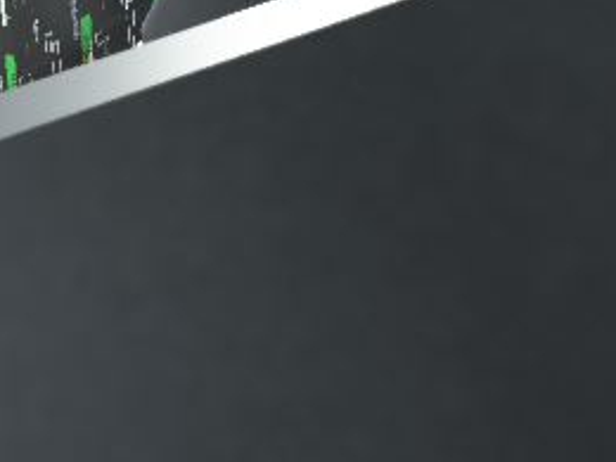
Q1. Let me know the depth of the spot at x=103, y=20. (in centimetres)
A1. 132.3 cm

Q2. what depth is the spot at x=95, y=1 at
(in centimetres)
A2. 131.0 cm

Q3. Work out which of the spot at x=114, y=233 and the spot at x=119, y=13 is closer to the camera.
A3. the spot at x=114, y=233

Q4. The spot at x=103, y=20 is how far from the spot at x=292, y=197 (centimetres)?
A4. 84.9 cm

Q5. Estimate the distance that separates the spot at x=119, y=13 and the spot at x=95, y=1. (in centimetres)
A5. 3.0 cm

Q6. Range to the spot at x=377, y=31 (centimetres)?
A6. 49.2 cm

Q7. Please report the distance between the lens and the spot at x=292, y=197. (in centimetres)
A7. 49.4 cm

